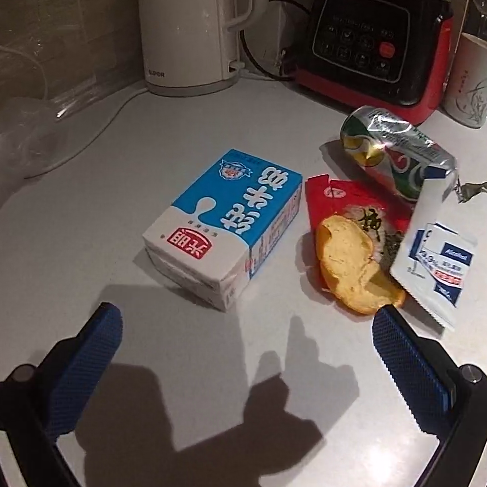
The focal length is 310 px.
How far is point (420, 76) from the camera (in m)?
0.298
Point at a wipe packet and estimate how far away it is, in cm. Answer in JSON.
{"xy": [436, 263], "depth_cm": 21.7}
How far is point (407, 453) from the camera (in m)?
0.130
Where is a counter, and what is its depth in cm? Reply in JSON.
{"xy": [1, 300], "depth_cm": 19.2}
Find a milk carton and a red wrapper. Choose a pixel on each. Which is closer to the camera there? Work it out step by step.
Milk carton: pixel (225, 227), depth ≈ 19.1 cm
Red wrapper: pixel (333, 200), depth ≈ 25.7 cm
Compare the depths: 19.1 < 25.7
Closer to the camera: milk carton
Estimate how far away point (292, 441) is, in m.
0.143
